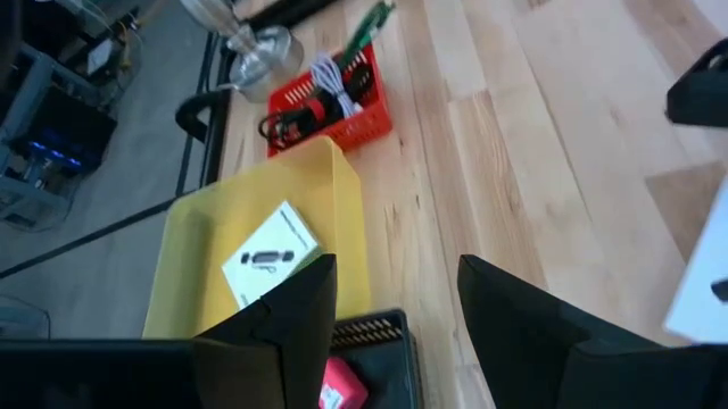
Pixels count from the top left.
Operator: If I'm looking through this camera, how far away is the yellow bin @ <205, 245>? Roughly is fine. Spell it out.
Robot: Nineteen inches.
Operator: Can you tell how far the green stick @ <370, 23> is from the camera? Roughly is fine. Spell it out.
Robot: Fifteen inches.
Operator: hey which is further back, the red bin @ <330, 102> or pixel <469, 391>
Robot: The red bin @ <330, 102>.
Operator: Am I right that pixel <430, 376> is closer to the camera than pixel <565, 39>, or not? Yes or no?
Robot: Yes.
Operator: I want to know how far pixel <81, 272> is from the camera. Roughly is fine. Spell it out.
Robot: Ninety-six inches.
Operator: am i right that pixel <77, 84> is further from camera than pixel <367, 355>
Yes or no?
Robot: Yes.
